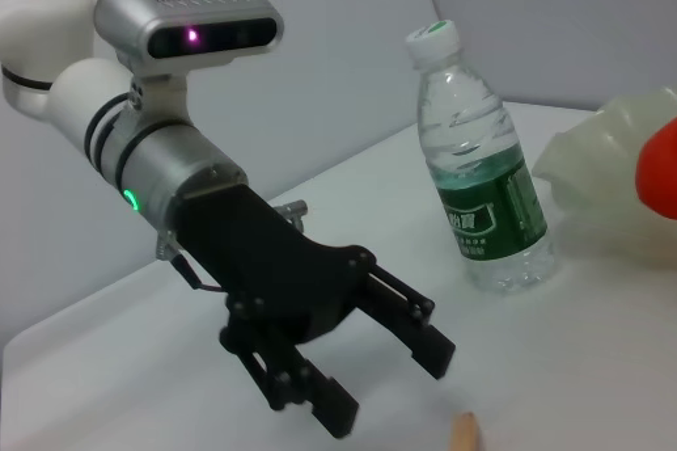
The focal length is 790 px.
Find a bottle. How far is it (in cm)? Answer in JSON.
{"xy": [466, 130], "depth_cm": 48.3}
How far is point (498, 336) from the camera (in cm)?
48.9
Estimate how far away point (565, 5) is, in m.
0.743
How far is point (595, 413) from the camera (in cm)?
39.5
